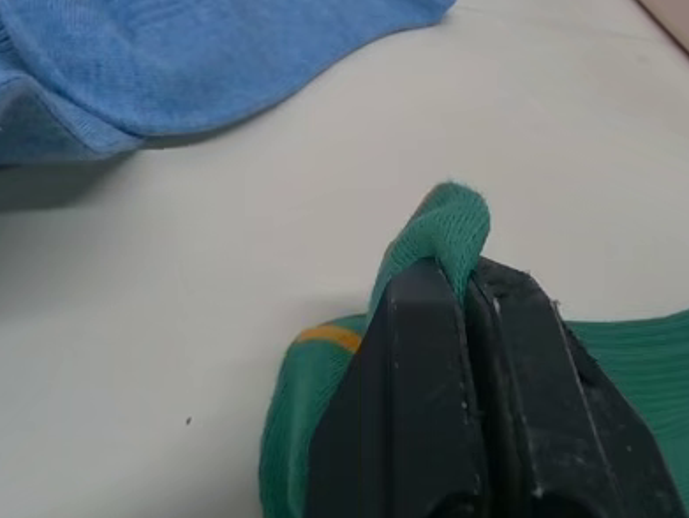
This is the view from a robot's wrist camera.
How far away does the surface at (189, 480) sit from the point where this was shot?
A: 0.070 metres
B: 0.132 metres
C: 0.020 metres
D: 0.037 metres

B: 0.132 metres

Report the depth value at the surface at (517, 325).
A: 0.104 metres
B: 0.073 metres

B: 0.073 metres

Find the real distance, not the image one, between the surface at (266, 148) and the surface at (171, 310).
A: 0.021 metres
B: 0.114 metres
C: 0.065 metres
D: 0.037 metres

C: 0.065 metres

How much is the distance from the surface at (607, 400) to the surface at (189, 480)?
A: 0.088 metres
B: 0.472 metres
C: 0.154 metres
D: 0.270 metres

A: 0.088 metres

